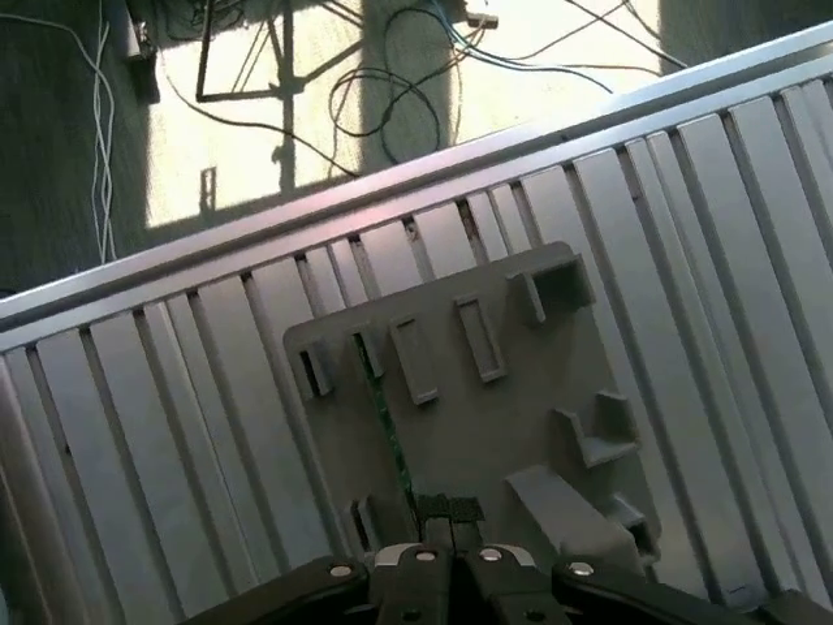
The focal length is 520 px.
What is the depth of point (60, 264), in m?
1.191
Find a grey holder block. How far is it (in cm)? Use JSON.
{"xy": [605, 435], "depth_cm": 34.0}
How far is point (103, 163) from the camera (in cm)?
119.6
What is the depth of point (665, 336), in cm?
35.9
